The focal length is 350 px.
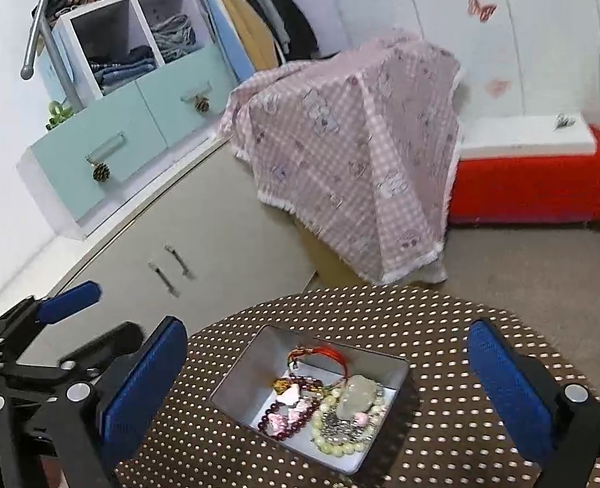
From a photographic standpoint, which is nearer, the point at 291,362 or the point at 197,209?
the point at 291,362

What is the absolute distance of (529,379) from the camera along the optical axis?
69 millimetres

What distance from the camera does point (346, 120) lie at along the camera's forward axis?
867 millimetres

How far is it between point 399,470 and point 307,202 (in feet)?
3.165

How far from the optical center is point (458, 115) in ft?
4.487

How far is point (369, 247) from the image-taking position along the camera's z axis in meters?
1.078

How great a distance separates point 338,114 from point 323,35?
728 millimetres

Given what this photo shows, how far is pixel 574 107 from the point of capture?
3.401ft

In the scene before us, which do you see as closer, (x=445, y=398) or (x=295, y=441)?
(x=445, y=398)

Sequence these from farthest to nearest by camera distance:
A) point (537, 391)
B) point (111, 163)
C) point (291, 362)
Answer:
point (111, 163), point (291, 362), point (537, 391)

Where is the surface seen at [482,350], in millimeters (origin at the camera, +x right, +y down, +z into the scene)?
(57, 35, 96)

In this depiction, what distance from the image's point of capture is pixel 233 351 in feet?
1.303

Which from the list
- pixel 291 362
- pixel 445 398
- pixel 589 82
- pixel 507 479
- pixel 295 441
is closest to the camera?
pixel 507 479

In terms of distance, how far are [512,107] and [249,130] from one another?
1106 millimetres

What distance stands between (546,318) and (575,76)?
97.7 centimetres

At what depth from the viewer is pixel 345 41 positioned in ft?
4.332

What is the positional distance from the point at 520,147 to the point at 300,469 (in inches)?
48.94

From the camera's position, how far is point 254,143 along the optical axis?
105.9 centimetres

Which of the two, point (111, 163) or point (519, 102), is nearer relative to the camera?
point (111, 163)

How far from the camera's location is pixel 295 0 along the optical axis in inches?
49.58

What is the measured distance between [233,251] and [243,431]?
81.2cm

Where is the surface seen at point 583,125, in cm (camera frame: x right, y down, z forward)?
(109.2, -44.5, 95.3)

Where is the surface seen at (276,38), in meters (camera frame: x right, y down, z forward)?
(-0.104, -0.800, 1.191)
